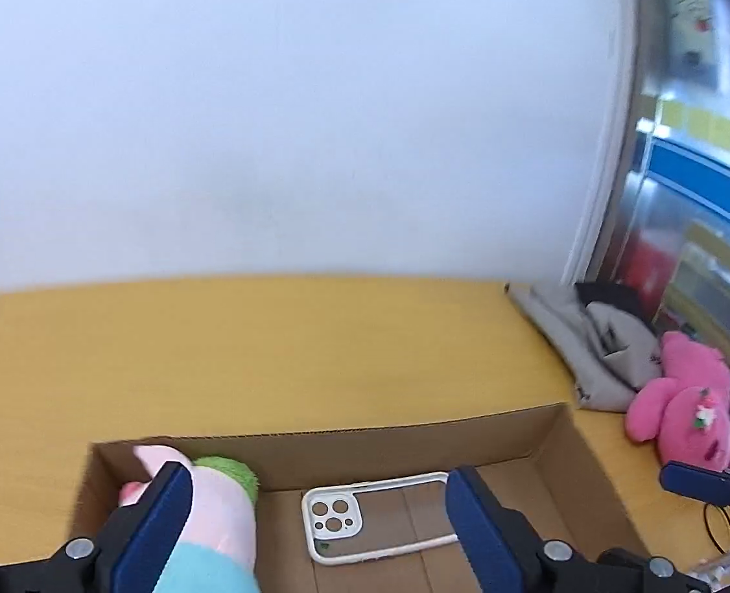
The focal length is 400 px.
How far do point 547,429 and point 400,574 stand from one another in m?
0.23

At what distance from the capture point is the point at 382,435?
32.5cm

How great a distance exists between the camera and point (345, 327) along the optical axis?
1.896 feet

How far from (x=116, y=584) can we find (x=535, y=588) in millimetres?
84

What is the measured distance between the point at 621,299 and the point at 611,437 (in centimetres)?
39.1

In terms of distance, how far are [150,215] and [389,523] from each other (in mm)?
607

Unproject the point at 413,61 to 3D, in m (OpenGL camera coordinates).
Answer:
(0.093, 0.405, -0.595)

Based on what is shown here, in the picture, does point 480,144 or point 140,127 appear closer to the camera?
point 140,127

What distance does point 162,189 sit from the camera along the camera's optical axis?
59.7cm

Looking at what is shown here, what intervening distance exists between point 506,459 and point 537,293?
432 millimetres

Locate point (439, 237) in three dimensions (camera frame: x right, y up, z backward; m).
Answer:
(0.147, 0.118, -0.777)

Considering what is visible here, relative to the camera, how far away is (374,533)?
0.29 m

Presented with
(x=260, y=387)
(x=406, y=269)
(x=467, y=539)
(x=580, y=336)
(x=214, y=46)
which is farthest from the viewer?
(x=406, y=269)

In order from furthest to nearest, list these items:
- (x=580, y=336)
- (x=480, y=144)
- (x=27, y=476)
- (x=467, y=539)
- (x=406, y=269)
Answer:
(x=406, y=269), (x=480, y=144), (x=580, y=336), (x=27, y=476), (x=467, y=539)

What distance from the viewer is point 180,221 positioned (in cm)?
63.5

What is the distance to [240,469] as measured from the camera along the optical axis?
271 mm

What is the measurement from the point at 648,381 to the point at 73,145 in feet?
3.31

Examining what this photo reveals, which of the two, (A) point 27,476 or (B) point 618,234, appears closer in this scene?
(A) point 27,476

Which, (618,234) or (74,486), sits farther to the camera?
(618,234)

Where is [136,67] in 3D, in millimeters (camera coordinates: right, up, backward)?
(-340, 386, -483)

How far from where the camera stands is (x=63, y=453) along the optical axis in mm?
295

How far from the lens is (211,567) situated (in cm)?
16.6

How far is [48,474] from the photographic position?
269 mm
